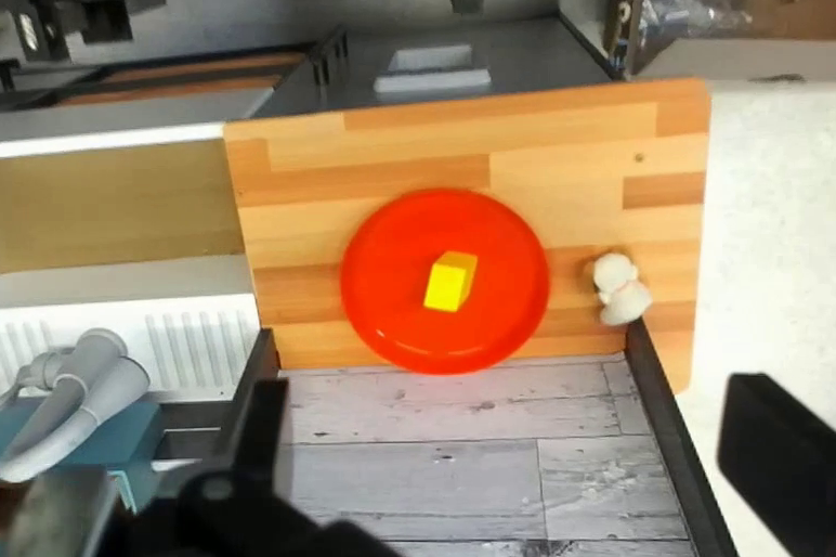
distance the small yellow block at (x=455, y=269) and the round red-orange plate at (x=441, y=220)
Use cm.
Straight line: 4.8 cm.
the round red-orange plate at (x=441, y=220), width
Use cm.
About 18.3 cm, judging by the image.
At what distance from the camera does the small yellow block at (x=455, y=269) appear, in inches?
Its depth is about 26.5 in.
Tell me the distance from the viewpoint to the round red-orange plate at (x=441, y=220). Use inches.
Close to 27.2 in.
